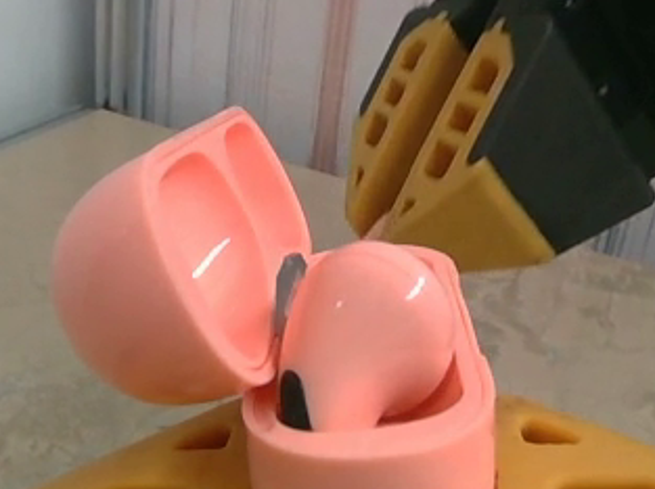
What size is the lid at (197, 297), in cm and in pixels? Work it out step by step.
True span ~ 2.4 cm
Edge pixels: (133, 162), (242, 390)
Apparent span = sqrt((242 - 133)**2 + (390 - 162)**2) = 253 px
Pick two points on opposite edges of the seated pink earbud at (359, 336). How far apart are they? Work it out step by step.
True span ~ 1.6 cm
Edge pixels: (283, 331), (452, 342)
Apparent span = sqrt((452 - 283)**2 + (342 - 331)**2) = 169 px
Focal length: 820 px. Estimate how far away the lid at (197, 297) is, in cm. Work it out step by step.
Distance from the camera = focal length * true span / apparent span = 820 * 2.4 / 253 = 7.8 cm
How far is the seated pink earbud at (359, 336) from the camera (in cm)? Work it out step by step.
Distance from the camera = focal length * true span / apparent span = 820 * 1.6 / 169 = 7.8 cm
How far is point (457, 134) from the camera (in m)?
0.199
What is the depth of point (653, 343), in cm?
58.3
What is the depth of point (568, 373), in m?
0.537
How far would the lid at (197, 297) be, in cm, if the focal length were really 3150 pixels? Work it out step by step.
Distance from the camera = focal length * true span / apparent span = 3150 * 2.4 / 253 = 29.9 cm
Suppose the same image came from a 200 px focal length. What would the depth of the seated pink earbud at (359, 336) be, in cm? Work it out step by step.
Distance from the camera = focal length * true span / apparent span = 200 * 1.6 / 169 = 1.9 cm
